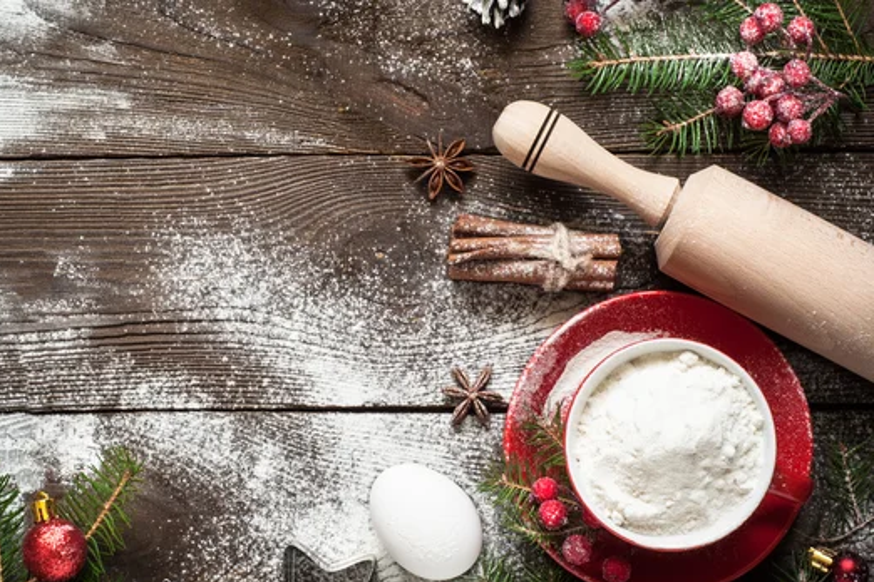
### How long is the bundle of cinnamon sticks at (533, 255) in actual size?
7.7 cm.

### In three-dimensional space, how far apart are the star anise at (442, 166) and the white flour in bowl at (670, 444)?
17.1 cm.

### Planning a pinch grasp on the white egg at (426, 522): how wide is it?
4.3 cm.

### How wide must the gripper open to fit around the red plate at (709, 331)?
13.7 cm.

